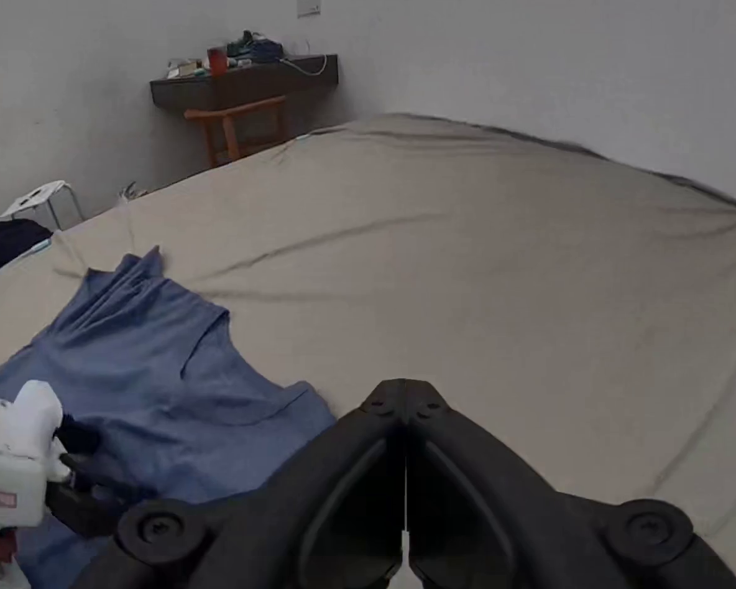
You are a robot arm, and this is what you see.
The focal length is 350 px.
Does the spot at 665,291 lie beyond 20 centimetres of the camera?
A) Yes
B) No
A)
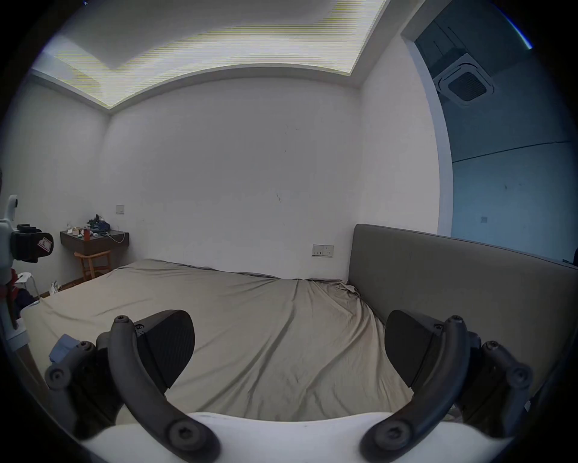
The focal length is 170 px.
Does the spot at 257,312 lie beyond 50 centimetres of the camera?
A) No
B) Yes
B)
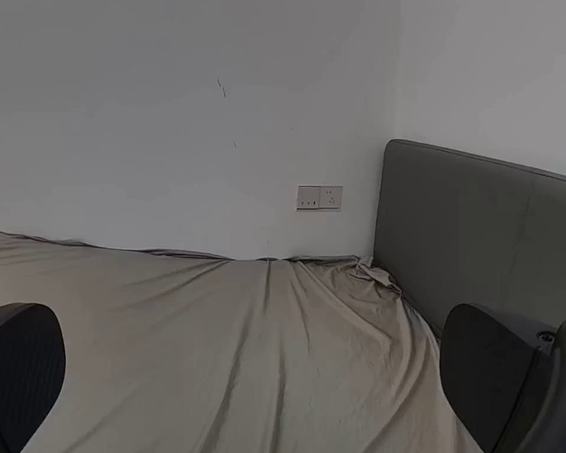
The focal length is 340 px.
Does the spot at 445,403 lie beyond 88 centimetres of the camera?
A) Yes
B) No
B)
